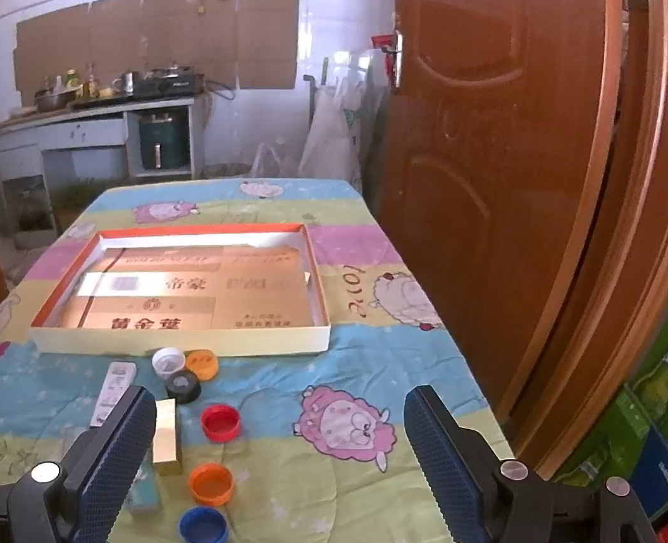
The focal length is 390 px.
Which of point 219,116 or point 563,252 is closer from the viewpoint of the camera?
point 563,252

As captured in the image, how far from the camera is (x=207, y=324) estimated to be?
1.254 ft

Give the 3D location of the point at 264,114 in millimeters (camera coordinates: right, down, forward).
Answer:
(-378, -908, 2099)

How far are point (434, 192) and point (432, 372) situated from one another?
0.689m

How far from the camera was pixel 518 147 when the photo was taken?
2.016 feet

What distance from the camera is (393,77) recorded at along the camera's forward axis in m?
1.110

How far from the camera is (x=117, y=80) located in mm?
1809

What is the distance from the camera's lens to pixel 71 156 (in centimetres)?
177.6

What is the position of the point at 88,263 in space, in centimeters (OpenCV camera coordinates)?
(-32.4, -1.3, 44.7)

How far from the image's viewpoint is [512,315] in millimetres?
674

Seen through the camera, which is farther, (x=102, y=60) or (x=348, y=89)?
(x=102, y=60)

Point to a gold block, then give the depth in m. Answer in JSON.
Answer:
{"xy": [167, 439], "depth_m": 0.241}

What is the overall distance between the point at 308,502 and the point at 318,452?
0.142 feet

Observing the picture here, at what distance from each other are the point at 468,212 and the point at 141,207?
663 millimetres

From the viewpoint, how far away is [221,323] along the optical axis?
1.260 ft

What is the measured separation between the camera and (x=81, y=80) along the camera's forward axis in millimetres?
1776

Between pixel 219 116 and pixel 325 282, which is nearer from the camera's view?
pixel 325 282

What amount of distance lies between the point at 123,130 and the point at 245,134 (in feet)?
2.440
